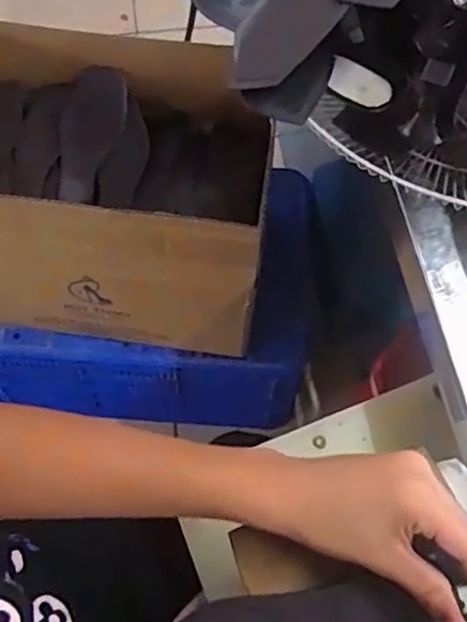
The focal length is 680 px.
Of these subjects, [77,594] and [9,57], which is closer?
[77,594]

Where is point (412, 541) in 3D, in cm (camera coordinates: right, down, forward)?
(10.3, 13.2, 40.4)

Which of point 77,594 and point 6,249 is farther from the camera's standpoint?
point 6,249

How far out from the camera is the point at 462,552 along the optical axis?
39.0 cm

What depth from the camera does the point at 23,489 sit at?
0.46m

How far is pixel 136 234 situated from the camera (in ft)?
2.58

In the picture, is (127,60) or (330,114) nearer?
(330,114)

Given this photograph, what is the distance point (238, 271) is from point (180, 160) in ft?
0.69

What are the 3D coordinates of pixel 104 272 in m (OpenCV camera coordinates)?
(-0.170, -0.051, 0.886)

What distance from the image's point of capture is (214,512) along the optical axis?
43.5 centimetres

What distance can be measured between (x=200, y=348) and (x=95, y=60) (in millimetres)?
457

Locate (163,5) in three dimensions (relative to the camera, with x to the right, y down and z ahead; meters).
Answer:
(-0.215, -0.933, 2.003)

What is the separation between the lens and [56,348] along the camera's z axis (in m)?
1.09

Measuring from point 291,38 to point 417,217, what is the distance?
192 mm

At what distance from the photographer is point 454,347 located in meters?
0.56

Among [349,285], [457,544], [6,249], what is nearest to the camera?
[457,544]

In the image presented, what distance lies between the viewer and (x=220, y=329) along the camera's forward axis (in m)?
1.01

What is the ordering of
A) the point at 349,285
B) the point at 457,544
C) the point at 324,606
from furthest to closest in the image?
the point at 349,285 > the point at 324,606 > the point at 457,544

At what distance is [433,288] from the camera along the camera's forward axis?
0.57 meters

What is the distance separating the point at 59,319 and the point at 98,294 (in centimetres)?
13.9

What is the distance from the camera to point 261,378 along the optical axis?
43.18 inches

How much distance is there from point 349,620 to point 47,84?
0.83 metres

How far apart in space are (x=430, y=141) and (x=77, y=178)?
0.54m
